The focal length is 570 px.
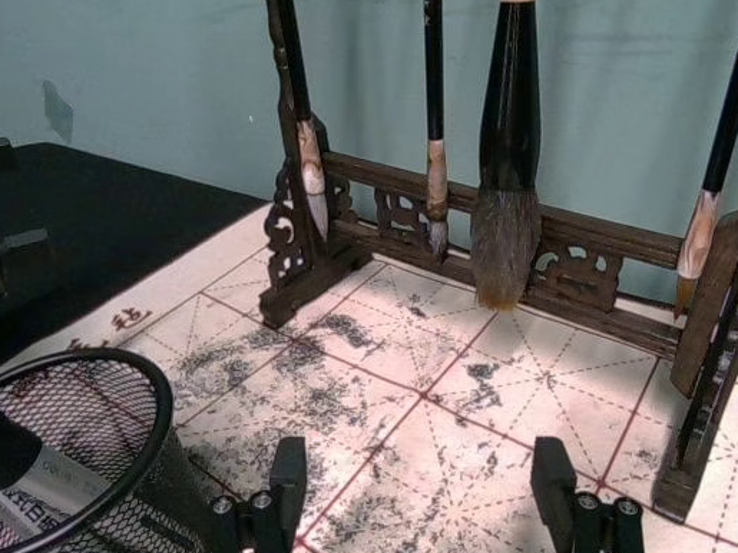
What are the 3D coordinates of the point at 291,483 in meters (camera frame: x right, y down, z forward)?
(-0.020, 0.053, 0.144)

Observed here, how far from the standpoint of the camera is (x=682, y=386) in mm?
250

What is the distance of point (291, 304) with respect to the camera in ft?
1.247

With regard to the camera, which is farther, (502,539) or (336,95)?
(336,95)

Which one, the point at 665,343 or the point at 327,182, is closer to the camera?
the point at 665,343

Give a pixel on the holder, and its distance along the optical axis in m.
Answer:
[82,535], 0.170 m

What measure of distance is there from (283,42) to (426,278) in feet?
0.615

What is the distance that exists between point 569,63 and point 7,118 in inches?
29.54

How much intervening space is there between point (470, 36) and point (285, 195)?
154 millimetres

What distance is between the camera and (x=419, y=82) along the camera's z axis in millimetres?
390

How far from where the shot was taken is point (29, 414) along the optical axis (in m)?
0.231

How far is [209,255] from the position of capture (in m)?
0.458

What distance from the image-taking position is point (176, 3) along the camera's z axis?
0.486 m

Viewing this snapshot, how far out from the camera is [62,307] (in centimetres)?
42.0

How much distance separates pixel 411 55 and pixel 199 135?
10.28 inches

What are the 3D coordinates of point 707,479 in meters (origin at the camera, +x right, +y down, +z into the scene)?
(0.156, 0.094, 0.252)

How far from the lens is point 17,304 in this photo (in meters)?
0.429

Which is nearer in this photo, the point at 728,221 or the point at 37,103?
the point at 728,221
